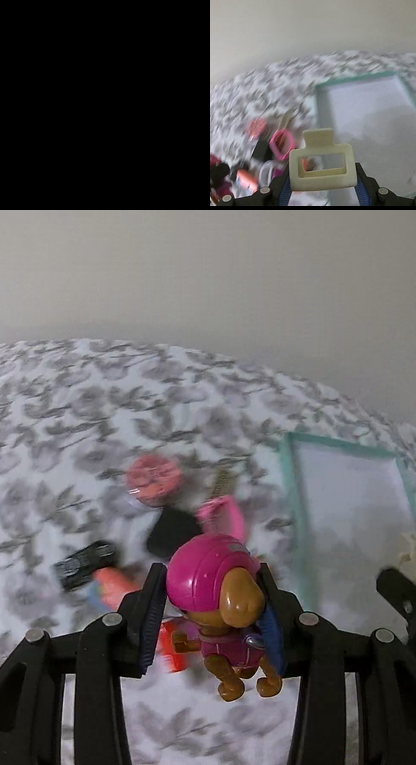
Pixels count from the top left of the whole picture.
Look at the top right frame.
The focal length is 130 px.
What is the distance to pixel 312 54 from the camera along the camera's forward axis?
0.495 m

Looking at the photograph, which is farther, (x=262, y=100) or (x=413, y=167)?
(x=262, y=100)

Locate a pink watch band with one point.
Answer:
[282, 144]

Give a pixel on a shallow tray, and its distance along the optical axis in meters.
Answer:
(320,115), 0.312 meters

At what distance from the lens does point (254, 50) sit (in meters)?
0.516

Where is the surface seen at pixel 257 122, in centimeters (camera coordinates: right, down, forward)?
(-14.4, 4.6, 32.4)

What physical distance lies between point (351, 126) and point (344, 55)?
278mm

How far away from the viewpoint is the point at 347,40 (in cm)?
45.0

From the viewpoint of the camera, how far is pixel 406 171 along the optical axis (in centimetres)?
18.6

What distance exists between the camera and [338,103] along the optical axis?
1.053 feet

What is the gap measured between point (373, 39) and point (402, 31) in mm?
124

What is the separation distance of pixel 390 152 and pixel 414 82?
0.770 feet

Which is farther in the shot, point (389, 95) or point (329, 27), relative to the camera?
point (329, 27)

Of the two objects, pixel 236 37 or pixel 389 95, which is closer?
pixel 389 95

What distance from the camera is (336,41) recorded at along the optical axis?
461mm

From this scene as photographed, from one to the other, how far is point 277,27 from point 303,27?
0.098 m

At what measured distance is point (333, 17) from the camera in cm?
39.4

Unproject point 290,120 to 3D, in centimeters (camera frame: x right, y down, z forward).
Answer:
(-5.6, 4.2, 32.4)

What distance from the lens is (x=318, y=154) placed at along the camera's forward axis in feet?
0.320
